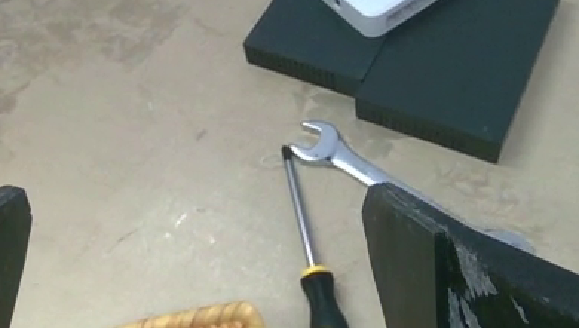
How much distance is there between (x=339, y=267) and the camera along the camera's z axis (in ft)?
1.378

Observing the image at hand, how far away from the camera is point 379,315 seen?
40.2 cm

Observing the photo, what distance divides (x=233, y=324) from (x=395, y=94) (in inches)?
7.60

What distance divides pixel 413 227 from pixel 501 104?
0.346 m

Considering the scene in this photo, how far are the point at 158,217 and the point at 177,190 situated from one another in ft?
0.078

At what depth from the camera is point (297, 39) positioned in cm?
49.0

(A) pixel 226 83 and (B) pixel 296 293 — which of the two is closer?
(B) pixel 296 293

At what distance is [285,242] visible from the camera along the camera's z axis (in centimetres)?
43.2

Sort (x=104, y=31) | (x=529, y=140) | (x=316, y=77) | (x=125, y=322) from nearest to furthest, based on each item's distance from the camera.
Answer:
(x=125, y=322) < (x=529, y=140) < (x=316, y=77) < (x=104, y=31)

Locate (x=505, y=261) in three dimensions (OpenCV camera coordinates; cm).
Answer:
(3.1, 1.4, 9.9)

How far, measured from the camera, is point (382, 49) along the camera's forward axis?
1.563 feet

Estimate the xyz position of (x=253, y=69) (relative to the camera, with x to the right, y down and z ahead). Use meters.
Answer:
(-0.030, -0.076, 0.513)

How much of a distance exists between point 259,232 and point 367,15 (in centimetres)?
17.3

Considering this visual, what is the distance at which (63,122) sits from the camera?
50.4 cm

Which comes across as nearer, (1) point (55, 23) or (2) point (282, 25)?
(2) point (282, 25)

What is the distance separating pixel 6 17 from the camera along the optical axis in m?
0.578

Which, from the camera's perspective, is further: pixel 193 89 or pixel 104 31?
pixel 104 31

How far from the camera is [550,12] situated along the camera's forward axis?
1.572ft

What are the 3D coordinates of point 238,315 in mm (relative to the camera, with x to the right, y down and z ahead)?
(-30, 83, 364)

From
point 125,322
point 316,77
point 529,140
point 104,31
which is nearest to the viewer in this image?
point 125,322

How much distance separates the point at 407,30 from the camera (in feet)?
1.586

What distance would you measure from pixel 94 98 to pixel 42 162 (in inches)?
2.68
